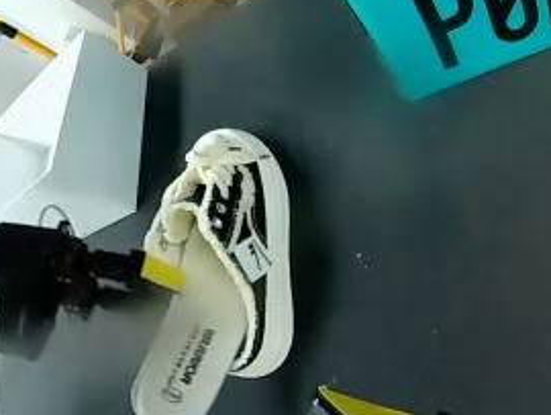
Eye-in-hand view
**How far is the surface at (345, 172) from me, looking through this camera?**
408 millimetres.

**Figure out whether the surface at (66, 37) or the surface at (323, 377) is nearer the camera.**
The surface at (323, 377).

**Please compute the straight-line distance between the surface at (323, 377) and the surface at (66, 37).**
2407 millimetres.

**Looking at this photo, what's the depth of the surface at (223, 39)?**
616 millimetres.

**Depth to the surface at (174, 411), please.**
280 millimetres.

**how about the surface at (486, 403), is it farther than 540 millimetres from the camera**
No.

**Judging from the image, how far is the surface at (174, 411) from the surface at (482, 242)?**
266 millimetres.

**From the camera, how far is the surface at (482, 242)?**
310 millimetres.

